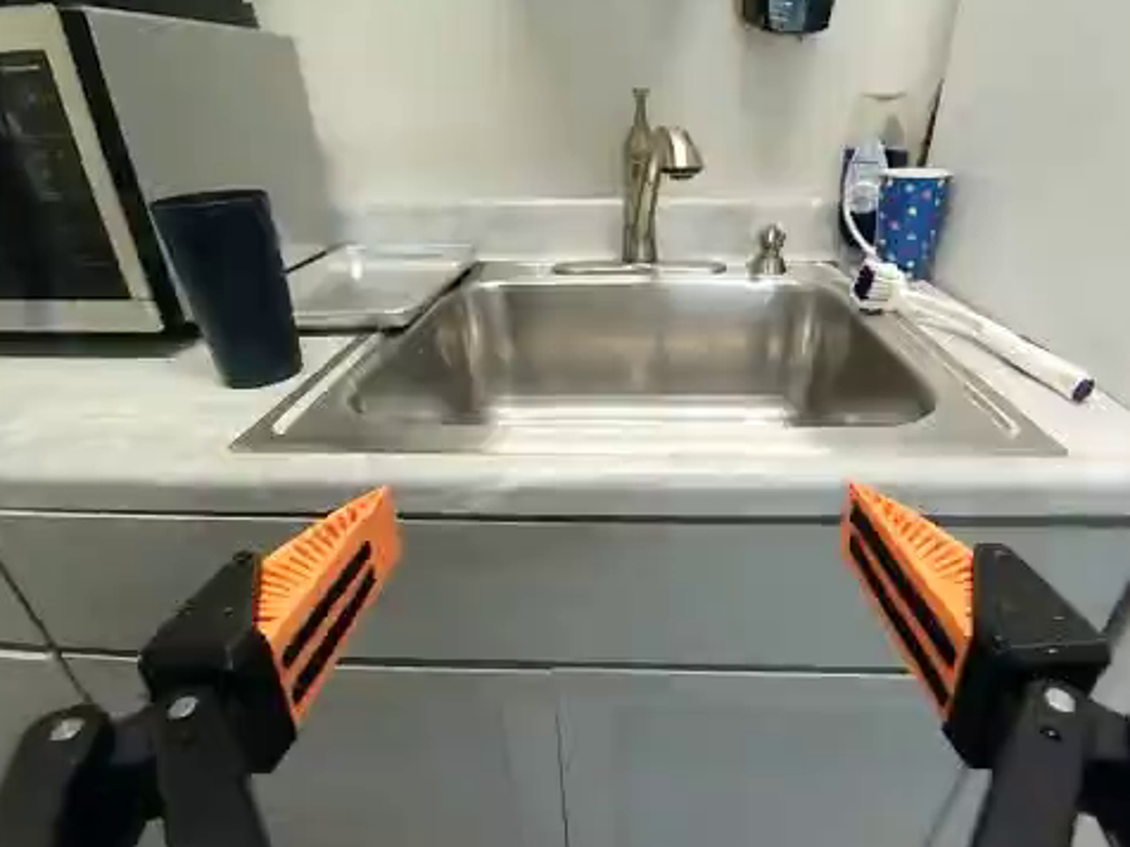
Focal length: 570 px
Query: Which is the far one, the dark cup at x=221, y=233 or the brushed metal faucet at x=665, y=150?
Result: The brushed metal faucet
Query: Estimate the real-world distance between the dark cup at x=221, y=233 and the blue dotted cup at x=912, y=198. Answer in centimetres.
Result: 77.6 cm
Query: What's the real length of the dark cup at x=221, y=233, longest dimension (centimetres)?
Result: 17.3 cm
